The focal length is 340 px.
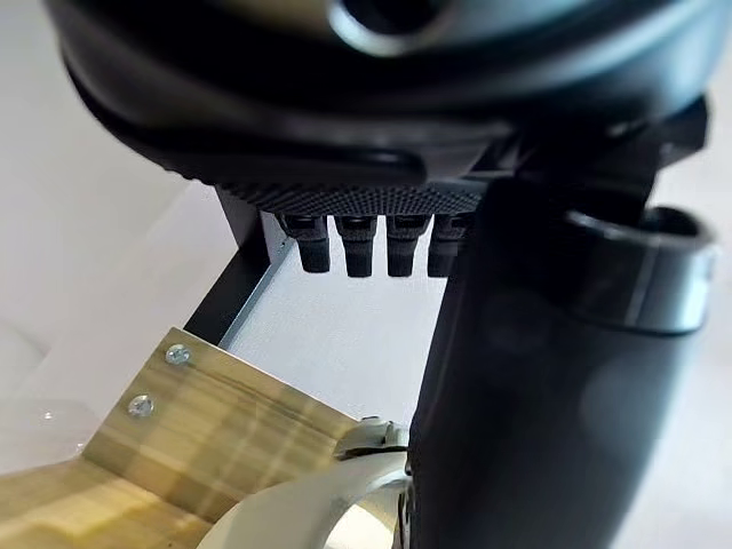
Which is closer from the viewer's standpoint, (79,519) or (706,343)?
(79,519)

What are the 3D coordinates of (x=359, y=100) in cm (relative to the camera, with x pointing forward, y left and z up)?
(4.4, 0.3, 2.5)

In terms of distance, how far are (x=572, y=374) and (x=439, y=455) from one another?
2.5 cm

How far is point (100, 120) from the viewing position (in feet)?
0.17

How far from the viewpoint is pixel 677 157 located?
4.4 centimetres

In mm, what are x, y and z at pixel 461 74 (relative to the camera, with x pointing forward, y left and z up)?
(41, -10, 26)

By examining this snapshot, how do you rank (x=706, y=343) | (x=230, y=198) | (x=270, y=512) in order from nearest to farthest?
(x=270, y=512) → (x=230, y=198) → (x=706, y=343)

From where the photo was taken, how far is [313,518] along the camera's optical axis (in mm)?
66

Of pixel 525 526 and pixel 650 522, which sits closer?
pixel 525 526

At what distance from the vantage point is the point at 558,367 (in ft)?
0.15

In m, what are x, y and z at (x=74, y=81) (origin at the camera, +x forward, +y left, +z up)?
(0.047, 0.043, 0.030)

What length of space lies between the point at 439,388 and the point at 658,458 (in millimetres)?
289

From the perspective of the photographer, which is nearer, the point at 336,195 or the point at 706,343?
the point at 336,195

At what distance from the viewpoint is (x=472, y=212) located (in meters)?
0.07

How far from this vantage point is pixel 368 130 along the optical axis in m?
0.05

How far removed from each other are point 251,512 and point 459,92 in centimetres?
10.4

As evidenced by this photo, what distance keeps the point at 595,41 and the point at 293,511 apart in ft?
0.30

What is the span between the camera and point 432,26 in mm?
38

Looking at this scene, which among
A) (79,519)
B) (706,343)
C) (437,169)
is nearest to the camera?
(437,169)

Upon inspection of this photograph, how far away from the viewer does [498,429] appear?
0.05 m

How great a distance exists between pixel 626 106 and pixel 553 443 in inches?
1.64

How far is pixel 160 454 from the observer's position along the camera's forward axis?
0.520 ft
